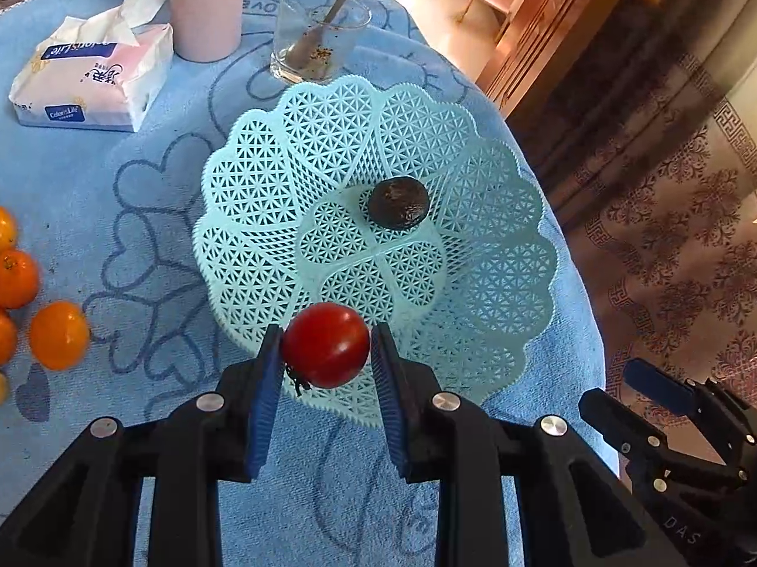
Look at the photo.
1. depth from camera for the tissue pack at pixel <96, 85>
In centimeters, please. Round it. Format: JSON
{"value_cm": 20}
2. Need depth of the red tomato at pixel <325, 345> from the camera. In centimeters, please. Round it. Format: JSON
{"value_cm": 11}
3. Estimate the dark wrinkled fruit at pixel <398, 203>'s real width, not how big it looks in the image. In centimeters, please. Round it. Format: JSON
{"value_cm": 4}
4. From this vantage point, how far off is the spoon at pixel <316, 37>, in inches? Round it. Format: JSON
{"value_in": 9}
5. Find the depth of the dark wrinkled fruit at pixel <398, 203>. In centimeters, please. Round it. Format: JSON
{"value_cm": 22}
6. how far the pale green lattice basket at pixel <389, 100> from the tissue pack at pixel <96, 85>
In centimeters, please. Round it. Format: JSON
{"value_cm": 21}
